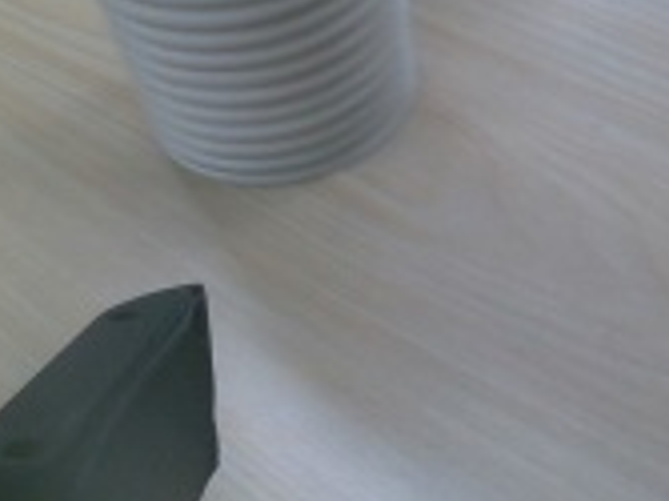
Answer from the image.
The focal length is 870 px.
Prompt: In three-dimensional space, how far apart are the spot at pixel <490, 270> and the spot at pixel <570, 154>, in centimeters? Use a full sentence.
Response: Taking depth into account, the spot at pixel <490, 270> and the spot at pixel <570, 154> are 4.2 cm apart.

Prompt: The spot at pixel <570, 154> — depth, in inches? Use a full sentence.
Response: The distance from the camera to the spot at pixel <570, 154> is 8.4 in.

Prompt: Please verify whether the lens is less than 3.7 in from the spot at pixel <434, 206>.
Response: no

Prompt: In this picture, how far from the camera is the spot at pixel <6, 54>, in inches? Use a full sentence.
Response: The estimated depth of the spot at pixel <6, 54> from the camera is 11.1 in.

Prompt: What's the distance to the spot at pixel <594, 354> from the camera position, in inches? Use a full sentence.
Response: The distance from the camera to the spot at pixel <594, 354> is 6.9 in.

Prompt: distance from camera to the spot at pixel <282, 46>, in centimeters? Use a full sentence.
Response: Measured from the camera, the spot at pixel <282, 46> is 19.5 cm away.

